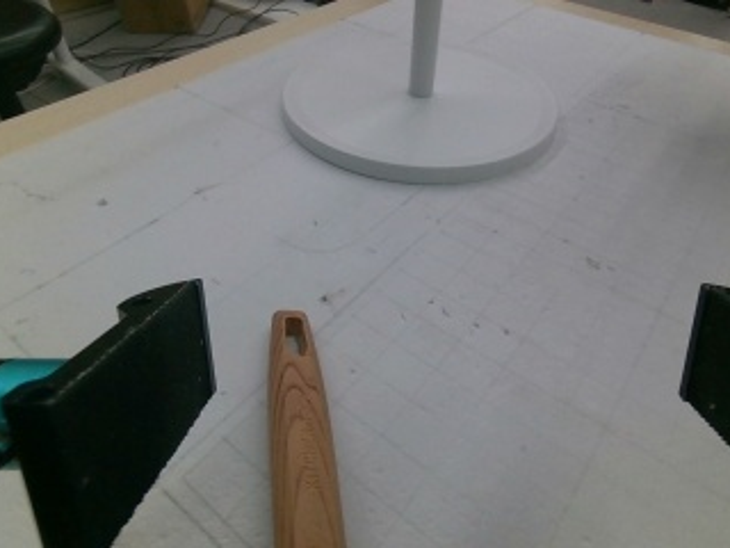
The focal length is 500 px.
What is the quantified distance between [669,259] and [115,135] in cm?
36.5

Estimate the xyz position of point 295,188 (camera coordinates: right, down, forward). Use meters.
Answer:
(-0.042, -0.053, 0.310)

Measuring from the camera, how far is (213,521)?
171mm

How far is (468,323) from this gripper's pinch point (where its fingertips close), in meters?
0.128

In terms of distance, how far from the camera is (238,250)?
270 millimetres

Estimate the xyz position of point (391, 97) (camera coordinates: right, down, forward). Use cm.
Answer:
(2.1, -13.5, 37.5)

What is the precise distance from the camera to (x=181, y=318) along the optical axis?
84 millimetres

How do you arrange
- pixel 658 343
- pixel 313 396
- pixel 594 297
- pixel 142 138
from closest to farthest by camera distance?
pixel 313 396
pixel 658 343
pixel 594 297
pixel 142 138

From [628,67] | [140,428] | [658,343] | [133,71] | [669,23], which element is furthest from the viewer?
[669,23]

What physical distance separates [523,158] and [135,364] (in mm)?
301

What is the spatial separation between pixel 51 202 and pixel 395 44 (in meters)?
0.314

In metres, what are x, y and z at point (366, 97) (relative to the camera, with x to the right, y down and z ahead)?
(0.002, -0.134, 0.374)

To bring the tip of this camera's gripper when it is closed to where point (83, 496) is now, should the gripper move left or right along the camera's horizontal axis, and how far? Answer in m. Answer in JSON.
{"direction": "left", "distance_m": 0.051}

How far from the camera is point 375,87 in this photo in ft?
1.270

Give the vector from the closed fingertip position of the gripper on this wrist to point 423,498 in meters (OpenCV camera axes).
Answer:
(0.003, 0.074, 0.064)

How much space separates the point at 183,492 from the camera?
0.178 m

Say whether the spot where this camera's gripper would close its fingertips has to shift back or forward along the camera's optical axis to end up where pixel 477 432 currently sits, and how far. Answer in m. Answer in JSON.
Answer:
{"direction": "forward", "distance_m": 0.082}

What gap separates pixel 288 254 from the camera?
0.267 m

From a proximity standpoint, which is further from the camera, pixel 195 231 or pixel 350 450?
pixel 195 231

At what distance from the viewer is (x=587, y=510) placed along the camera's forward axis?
17.2 centimetres

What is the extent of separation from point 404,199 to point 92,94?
27.1 cm

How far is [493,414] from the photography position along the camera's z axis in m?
0.199

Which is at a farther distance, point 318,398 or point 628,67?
point 628,67

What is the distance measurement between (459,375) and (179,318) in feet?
0.502

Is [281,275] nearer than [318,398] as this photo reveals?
No

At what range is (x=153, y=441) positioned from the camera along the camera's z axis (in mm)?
75

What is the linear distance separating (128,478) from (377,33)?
501 mm
